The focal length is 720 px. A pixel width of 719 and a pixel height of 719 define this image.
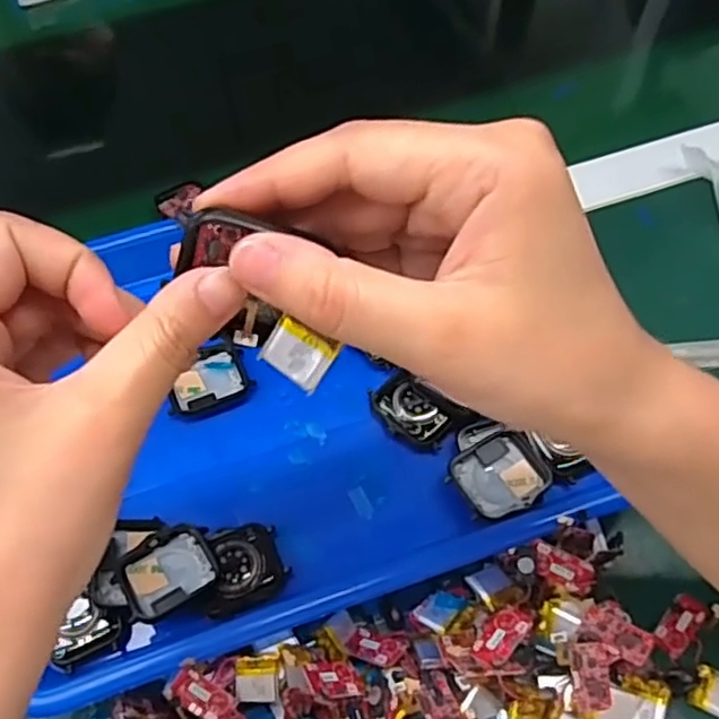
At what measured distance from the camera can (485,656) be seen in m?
0.293

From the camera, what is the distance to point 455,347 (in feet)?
0.582

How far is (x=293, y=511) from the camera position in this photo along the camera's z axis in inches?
13.86

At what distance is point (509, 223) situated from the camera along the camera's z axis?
0.575 feet

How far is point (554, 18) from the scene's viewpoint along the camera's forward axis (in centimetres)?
171.1

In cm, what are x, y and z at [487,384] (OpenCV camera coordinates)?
(3.1, 0.7, 18.2)

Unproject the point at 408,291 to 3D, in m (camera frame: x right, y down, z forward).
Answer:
(0.011, -0.016, 0.178)

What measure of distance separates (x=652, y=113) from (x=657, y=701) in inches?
36.17

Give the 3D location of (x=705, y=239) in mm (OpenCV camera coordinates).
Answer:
(211, -72, 463)

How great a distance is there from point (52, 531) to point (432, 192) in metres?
0.119

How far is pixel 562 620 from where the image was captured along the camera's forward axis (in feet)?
1.043

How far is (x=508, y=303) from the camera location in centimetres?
17.8

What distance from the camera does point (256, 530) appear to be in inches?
13.04

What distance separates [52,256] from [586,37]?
1.802 metres

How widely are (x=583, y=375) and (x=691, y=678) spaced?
0.705 ft

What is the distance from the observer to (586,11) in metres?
1.694
